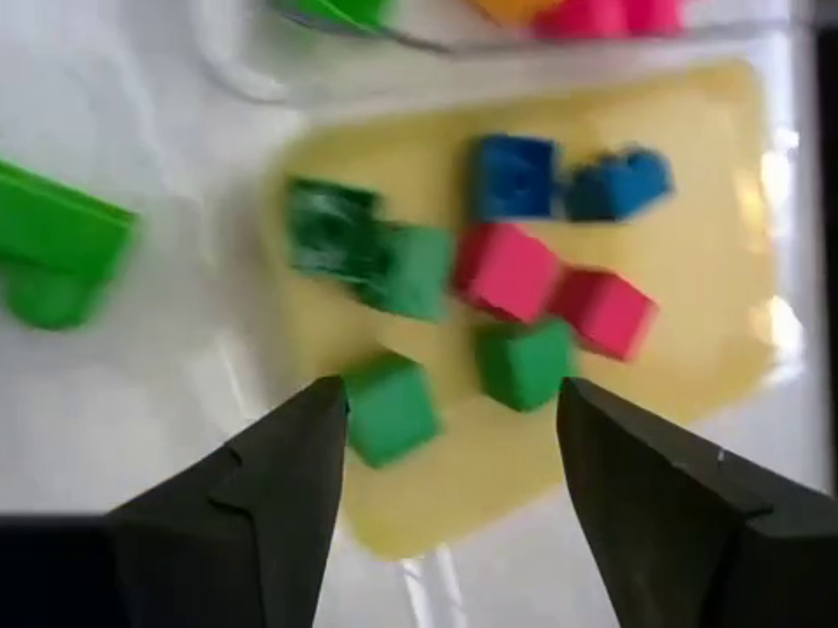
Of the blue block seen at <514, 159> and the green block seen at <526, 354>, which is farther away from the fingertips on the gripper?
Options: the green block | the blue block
the blue block

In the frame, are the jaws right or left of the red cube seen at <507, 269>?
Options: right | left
left

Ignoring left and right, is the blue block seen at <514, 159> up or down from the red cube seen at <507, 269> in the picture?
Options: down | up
up

